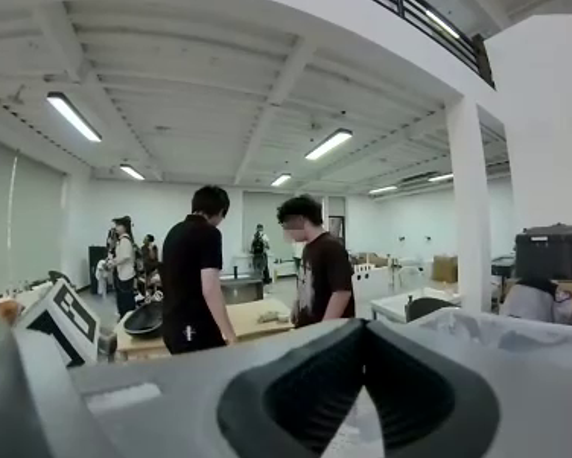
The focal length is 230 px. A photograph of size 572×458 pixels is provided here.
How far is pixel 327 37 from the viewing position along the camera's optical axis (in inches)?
47.02

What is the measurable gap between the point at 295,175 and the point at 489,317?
529.7 centimetres

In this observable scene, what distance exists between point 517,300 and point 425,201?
4892 millimetres

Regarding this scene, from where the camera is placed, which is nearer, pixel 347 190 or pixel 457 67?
pixel 457 67

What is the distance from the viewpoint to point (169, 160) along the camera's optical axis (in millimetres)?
4609

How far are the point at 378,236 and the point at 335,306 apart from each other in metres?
5.397

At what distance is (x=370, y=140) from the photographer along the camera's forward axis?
10.841 ft

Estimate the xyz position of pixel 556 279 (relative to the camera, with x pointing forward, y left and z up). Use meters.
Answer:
(0.904, -1.869, -0.440)

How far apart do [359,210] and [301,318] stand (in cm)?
511.6

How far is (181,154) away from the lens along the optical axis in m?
4.271

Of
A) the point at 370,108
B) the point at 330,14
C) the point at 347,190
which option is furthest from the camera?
the point at 347,190

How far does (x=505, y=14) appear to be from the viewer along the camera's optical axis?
2183 millimetres

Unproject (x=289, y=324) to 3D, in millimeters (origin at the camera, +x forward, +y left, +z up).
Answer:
(1662, -4, -693)

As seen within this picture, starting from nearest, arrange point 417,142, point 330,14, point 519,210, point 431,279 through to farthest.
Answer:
point 330,14, point 519,210, point 417,142, point 431,279

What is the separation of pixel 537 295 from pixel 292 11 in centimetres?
222.2

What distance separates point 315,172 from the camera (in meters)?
5.223

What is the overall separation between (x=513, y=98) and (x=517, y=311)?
246.0cm

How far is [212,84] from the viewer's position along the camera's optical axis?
2.162 meters

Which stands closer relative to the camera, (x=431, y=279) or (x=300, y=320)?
(x=300, y=320)

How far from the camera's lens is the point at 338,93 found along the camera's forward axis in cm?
217.7

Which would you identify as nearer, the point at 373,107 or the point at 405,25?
the point at 405,25

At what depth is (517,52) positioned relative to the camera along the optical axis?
1288mm

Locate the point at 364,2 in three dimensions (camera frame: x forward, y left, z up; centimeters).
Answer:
(113.0, -41.8, 160.6)
